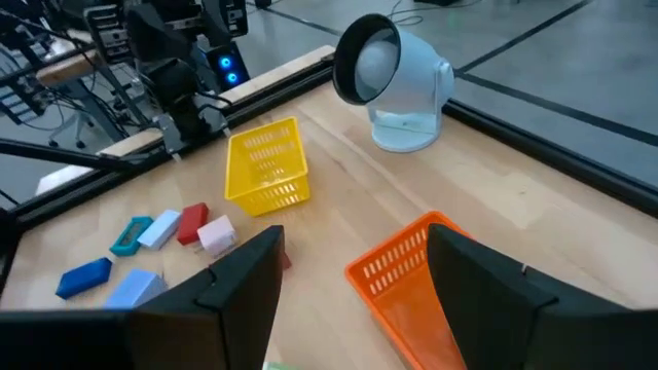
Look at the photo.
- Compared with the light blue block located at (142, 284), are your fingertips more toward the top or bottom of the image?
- The fingertips are nearer the top of the image than the light blue block located at (142, 284).
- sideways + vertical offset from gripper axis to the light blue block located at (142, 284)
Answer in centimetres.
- The gripper should go 23.2 centimetres left and 19.6 centimetres down.
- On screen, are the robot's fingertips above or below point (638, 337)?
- In the picture, the robot's fingertips are above point (638, 337).
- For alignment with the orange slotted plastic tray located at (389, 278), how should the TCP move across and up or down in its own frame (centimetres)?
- Move 5.1 centimetres right and 15.1 centimetres down.
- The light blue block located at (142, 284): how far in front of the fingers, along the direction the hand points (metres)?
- Still 0.232 metres.
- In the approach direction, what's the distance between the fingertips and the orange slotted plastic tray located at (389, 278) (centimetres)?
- Roughly 18.4 centimetres ahead of the tips.
